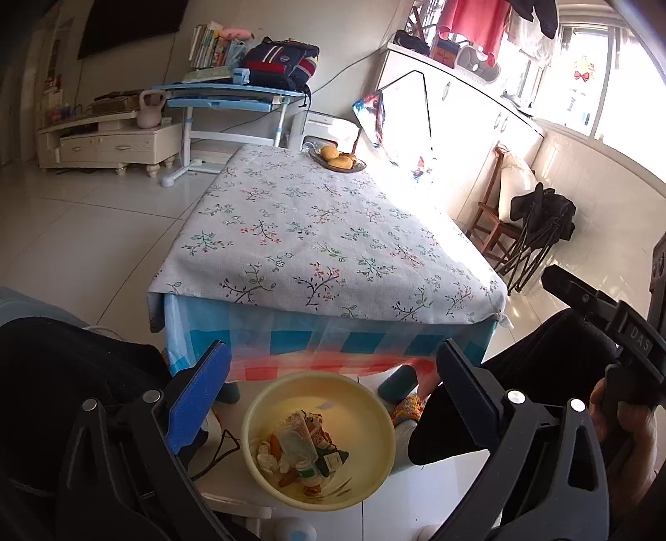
Q: Tell which is farther away: the yellow bowl seen at (266, 399) or the spot at (479, 106).
A: I'd go with the spot at (479, 106).
Q: Check whether the distance from the camera to the trash seen at (306, 451) is below 600 mm. (Y/N)
A: Y.
Q: Let me know the depth of the fruit plate seen at (338, 160). [millimeters]
A: Close to 574 mm.
Q: How much further away from here is the spot at (513, 220) than the table seen at (316, 232)? [millimeters]
A: Depth difference is 832 mm.
Q: Estimate how far from the lens the spot at (149, 270) is. [millimeters]
A: Estimated at 747 mm.
Q: How far is the spot at (316, 89) from me, looking through this camera? [millimeters]
A: Roughly 1275 mm.
Q: Who is nearer to the camera, the spot at (237, 325) or the spot at (527, 306)?
A: That's the spot at (237, 325).
